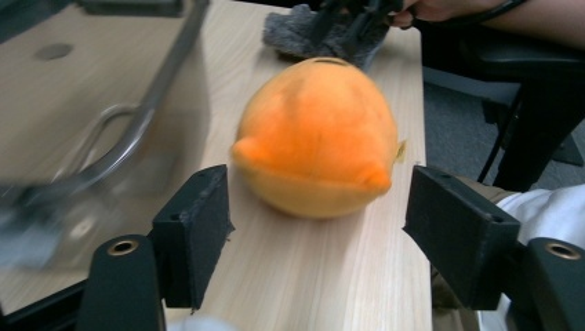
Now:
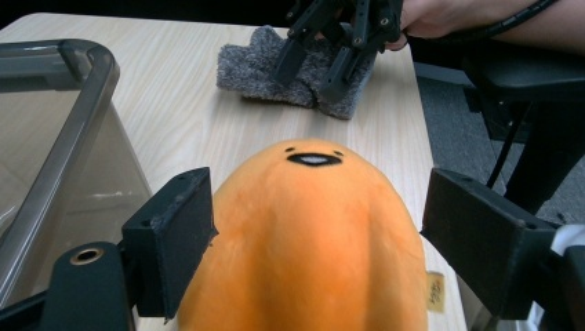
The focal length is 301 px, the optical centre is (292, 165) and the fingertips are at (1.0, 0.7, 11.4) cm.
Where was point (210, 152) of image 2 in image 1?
[250, 91]
